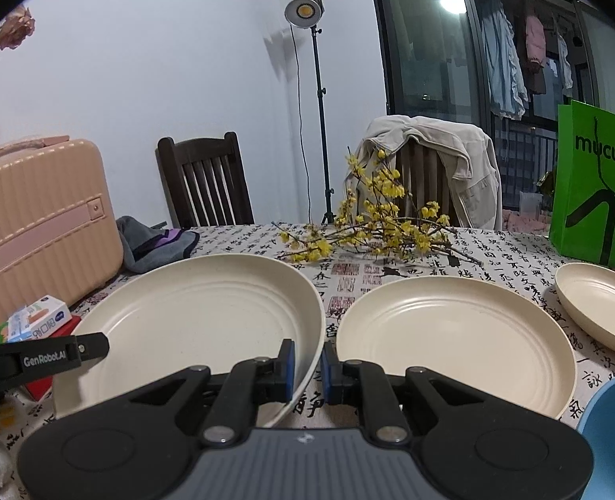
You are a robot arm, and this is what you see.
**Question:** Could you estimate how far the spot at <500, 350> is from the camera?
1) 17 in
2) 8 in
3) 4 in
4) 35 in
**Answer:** 2)

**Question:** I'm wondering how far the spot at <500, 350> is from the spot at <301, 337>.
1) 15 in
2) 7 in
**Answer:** 2)

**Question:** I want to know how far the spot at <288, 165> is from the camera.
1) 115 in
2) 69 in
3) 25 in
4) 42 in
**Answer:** 2)

